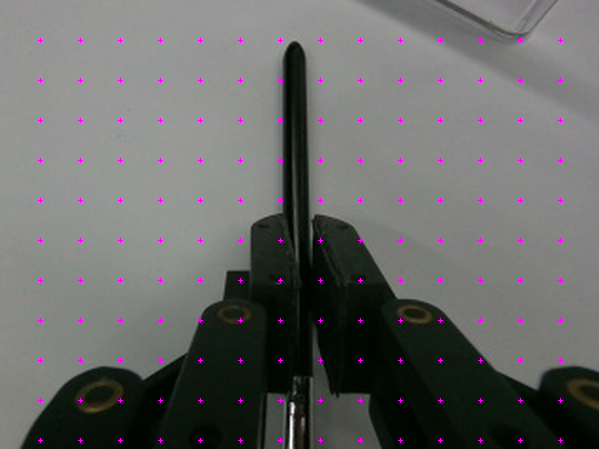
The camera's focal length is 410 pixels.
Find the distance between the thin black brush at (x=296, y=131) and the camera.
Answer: about 4.9 inches
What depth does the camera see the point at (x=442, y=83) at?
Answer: about 5.4 inches
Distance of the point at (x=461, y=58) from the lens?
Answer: about 5.5 inches
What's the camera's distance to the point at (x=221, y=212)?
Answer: about 4.6 inches
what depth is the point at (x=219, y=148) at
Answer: about 4.8 inches
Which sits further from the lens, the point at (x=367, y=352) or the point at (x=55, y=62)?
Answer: the point at (x=55, y=62)
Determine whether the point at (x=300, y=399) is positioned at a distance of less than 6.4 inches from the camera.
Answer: yes
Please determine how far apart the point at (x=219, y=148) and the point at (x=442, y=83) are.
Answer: about 3.0 inches
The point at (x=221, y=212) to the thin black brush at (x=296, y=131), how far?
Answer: about 1.3 inches
